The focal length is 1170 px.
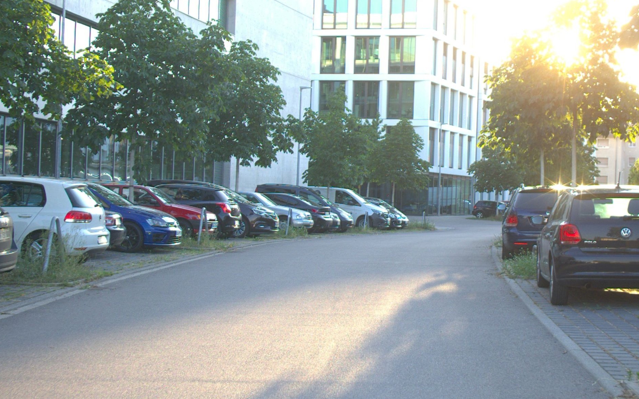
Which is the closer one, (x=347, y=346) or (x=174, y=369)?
(x=174, y=369)

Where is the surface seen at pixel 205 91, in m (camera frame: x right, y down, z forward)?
(-2.69, -2.55, 27.79)

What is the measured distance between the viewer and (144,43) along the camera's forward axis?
88.8 ft

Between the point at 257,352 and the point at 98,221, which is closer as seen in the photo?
the point at 257,352

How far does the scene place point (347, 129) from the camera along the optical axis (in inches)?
1941

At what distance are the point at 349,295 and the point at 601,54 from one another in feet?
19.6

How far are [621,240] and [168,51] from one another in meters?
15.8

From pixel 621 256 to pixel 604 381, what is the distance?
16.0ft

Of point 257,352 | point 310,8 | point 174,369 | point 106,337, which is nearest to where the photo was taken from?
point 174,369

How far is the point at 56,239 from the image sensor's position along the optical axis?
61.2 feet

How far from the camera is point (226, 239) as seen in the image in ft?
89.7

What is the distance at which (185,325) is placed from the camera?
39.8ft

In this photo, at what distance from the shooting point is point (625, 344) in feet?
35.8

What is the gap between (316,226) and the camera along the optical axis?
3795 cm

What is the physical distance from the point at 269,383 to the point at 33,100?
10430 mm

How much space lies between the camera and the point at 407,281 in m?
17.5

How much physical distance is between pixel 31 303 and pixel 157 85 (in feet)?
40.7

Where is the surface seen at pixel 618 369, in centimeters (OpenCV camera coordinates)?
(240, 135, 939)

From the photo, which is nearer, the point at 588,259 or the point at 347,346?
the point at 347,346

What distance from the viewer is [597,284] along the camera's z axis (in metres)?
13.8

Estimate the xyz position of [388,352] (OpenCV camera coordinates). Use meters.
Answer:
(0.61, 1.34, 10.33)

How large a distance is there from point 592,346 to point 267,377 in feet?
11.1

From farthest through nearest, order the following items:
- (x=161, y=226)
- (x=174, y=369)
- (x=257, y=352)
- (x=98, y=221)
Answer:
(x=161, y=226) > (x=98, y=221) > (x=257, y=352) > (x=174, y=369)
